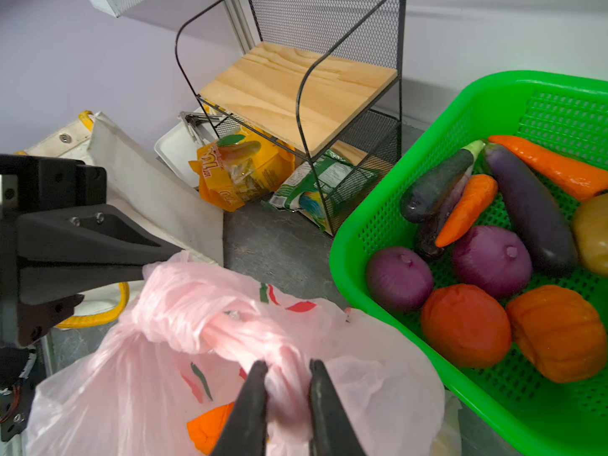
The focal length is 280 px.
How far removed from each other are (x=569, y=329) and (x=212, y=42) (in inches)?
33.29

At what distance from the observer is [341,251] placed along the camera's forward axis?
31.8 centimetres

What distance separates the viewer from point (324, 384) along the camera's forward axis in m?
0.082

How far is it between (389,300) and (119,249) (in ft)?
0.872

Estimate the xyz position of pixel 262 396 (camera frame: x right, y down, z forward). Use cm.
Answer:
(-1.1, 4.2, 7.7)

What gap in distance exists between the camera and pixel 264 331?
3.80 inches

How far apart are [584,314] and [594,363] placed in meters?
0.035

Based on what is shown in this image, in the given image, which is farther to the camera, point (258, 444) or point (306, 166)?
point (306, 166)

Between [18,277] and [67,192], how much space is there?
0.182 feet

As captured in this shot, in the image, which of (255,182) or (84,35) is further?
(84,35)

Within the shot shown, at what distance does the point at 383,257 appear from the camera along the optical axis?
1.105 ft

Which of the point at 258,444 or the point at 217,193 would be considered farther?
the point at 217,193

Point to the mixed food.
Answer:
[211,427]

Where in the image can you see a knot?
(228, 322)

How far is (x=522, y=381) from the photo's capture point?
11.64 inches

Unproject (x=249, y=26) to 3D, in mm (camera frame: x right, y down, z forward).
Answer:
(-146, -500, 718)

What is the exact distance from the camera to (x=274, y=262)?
17.53 inches

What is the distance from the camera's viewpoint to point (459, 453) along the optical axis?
284mm

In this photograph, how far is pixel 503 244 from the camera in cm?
30.6
